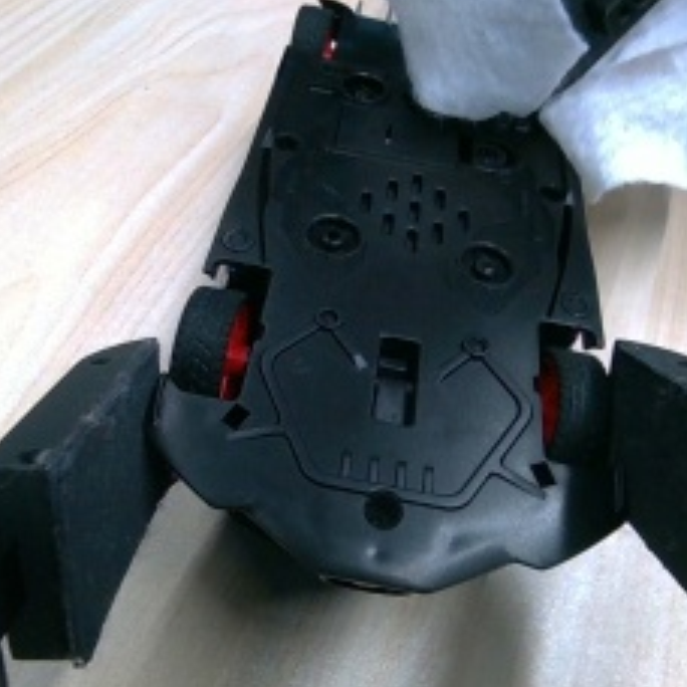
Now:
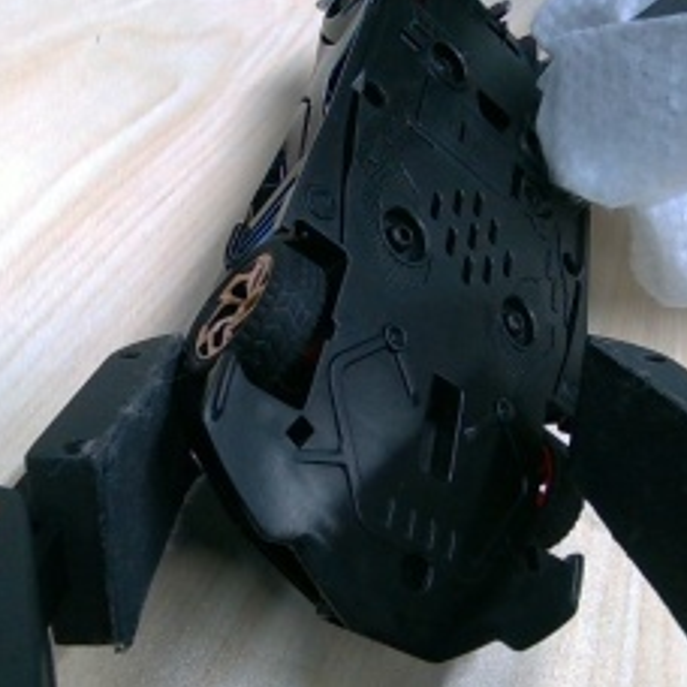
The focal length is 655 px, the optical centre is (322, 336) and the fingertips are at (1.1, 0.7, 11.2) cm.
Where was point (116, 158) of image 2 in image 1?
[174, 188]
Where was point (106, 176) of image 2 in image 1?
[168, 206]
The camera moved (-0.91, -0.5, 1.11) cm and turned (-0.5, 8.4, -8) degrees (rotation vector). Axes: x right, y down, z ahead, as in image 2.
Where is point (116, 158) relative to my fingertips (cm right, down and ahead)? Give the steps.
Same point in image 1: (174, 188)
Lens distortion: small
With the camera's turn undone = (174, 188) rotated by (0.5, -8.4, 8) degrees = (93, 149)
Parallax in x = 93 - 116 = -23 px
Pixels from centre = 93 - 322 = -229 px
Depth = (focal length × move right - pixels from centre × move ahead) / parallax = (655 × (-0.91) - (-229) × 1.11) / (-23) = (-596.05 - (-254.19)) / (-23) = -341.86 / (-23) = 14.9 cm
Right of the camera = (x - centre x) × depth / focal length = (116 - 322) × 14.9 / 655 = -4.7 cm
Down from the camera = (y - centre y) × depth / focal length = (158 - 336) × 14.9 / 655 = -4.0 cm
From the fingertips = (right, down, depth) - fingertips = (-4.7, -4.0, 14.9) - (1.1, 0.7, 11.2) = (-5.8, -4.7, 3.7) cm
Between the fingers? no
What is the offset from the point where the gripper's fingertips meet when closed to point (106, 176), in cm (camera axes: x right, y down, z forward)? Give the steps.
Same point in image 1: (168, 206)
Lens distortion: small
With the camera's turn undone = (168, 206) rotated by (0.5, -8.4, 8) degrees = (84, 166)
Parallax in x = 84 - 106 = -22 px
Pixels from centre = 84 - 322 = -238 px
Depth = (focal length × move right - pixels from centre × move ahead) / parallax = (655 × (-0.91) - (-238) × 1.11) / (-22) = (-596.05 - (-264.18)) / (-22) = -331.87 / (-22) = 15.1 cm
Right of the camera = (x - centre x) × depth / focal length = (106 - 322) × 15.1 / 655 = -5.0 cm
Down from the camera = (y - centre y) × depth / focal length = (176 - 336) × 15.1 / 655 = -3.7 cm
From the fingertips = (right, down, depth) - fingertips = (-5.0, -3.7, 15.1) - (1.1, 0.7, 11.2) = (-6.1, -4.4, 3.9) cm
Between the fingers? no
